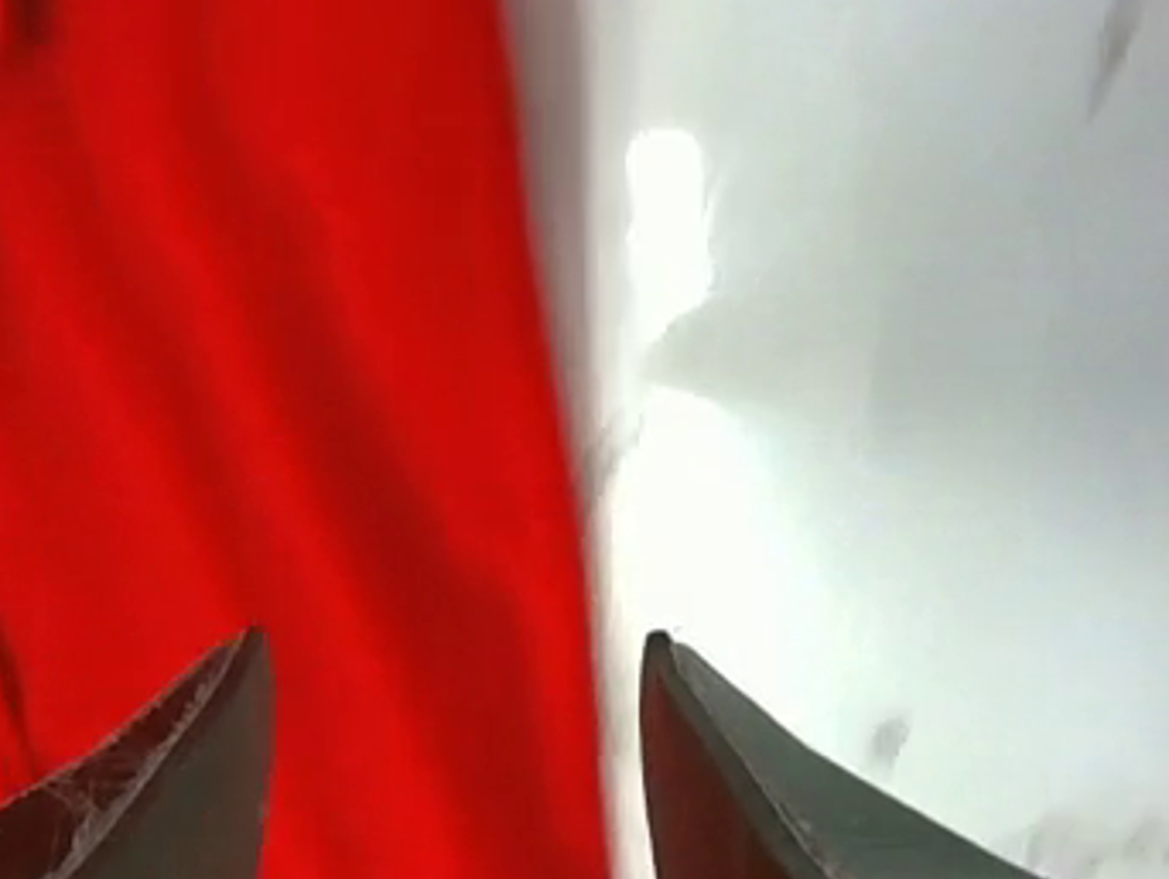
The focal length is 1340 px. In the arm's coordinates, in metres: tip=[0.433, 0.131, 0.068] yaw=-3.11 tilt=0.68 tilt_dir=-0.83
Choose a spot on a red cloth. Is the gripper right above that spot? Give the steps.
Red cloth: at (1, 46)
Going straight down, the gripper lands at: (632, 507)
Gap right in the picture ≈ -0.105 m
Gap up in the picture ≈ 0.062 m
Picture right, in the arm's axes = (cos(yaw), sin(yaw)) = (cos(-3.11), sin(-3.11)) = (-1.000, -0.032)
Picture up, in the arm's axes = (-sin(yaw), cos(yaw)) = (0.032, -1.000)
Move = gap right × picture right + gap up × picture up = -0.105 × (-1.000, -0.032) + 0.062 × (0.032, -1.000) = (0.107, -0.059) m
Goal = tip + move = (0.433, 0.131) + (0.107, -0.059) = (0.540, 0.072) m
Length of the move = √(0.107² + (-0.059)²) = 0.122 m
Lined up (within 0.02 m)? 0.122 ≥ 0.02, so no
